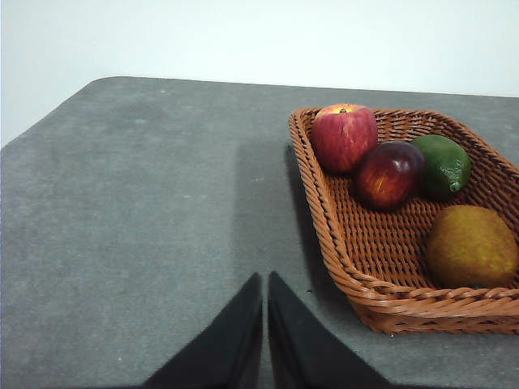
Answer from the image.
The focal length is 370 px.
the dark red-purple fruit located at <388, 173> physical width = 6.8 centimetres
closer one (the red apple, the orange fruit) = the orange fruit
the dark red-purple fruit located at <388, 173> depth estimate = 32.1 centimetres
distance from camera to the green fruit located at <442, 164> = 34.5 centimetres
